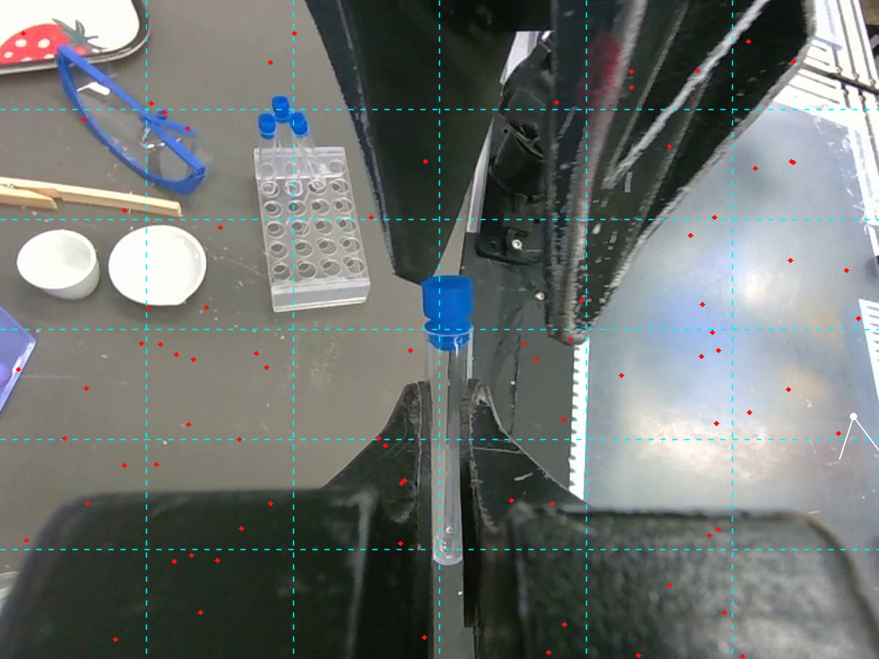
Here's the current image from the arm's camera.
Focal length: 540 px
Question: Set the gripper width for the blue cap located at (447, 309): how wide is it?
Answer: 12 mm

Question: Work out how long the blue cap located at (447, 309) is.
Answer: 19 mm

